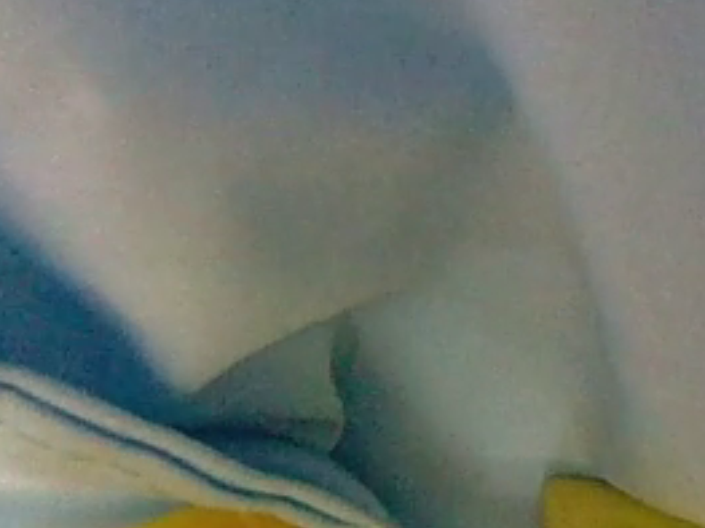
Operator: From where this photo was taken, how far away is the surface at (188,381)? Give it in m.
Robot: 0.08 m.
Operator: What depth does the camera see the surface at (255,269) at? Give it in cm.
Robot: 8 cm.
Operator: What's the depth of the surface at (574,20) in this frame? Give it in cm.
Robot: 6 cm.
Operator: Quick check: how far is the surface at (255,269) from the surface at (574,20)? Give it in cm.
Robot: 3 cm.
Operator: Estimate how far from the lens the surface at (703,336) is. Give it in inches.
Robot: 3 in.
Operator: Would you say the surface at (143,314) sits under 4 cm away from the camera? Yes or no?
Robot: No.
